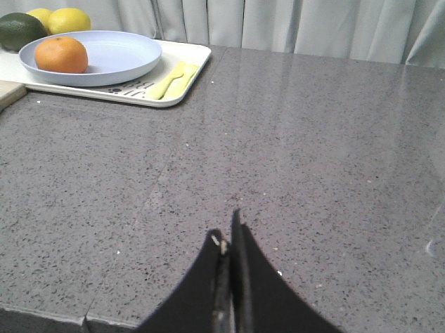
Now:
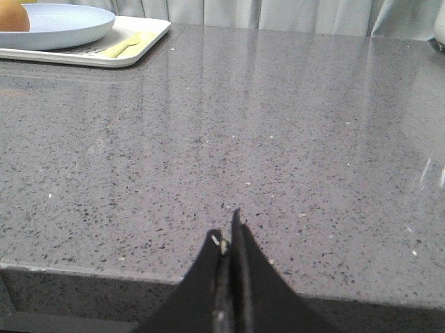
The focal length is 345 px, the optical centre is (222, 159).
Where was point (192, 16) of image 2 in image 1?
[231, 39]
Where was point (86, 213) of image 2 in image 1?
[146, 272]
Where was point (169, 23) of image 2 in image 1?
[209, 51]
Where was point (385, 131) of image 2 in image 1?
[403, 193]
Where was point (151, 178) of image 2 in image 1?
[195, 238]
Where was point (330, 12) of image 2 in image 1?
[366, 40]
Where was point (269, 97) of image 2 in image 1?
[299, 146]
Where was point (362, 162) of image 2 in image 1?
[377, 229]
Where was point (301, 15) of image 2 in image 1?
[336, 41]
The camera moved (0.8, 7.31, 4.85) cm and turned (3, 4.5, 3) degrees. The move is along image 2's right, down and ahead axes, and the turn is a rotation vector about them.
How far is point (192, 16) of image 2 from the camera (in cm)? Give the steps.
Match in image 1: (231, 39)
Lens distortion: small
Corrected for the turn = (231, 39) rotated by (-3, -4.5, -3) degrees = (198, 59)
Parallax in y = 59 − 16 = 43 px
Pixels from centre = 59 − 159 = -100 px
Depth = (focal length × move down − pixels from centre × move ahead) / parallax = (345 × 7.31 − (-100) × 4.85) / 43 = (2521.95 − (-485)) / 43 = 3006.95 / 43 = 69.9 cm
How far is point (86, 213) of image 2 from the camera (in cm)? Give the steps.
Match in image 1: (146, 272)
Lens distortion: small
Corrected for the turn = (146, 272) rotated by (-3, -4.5, -3) degrees = (122, 300)
Parallax in y = 300 − 213 = 87 px
Pixels from centre = 300 − 159 = 141 px
Depth = (focal length × move down − pixels from centre × move ahead) / parallax = (345 × 7.31 − 141 × 4.85) / 87 = (2521.95 − 683.85) / 87 = 1838.1 / 87 = 21.1 cm
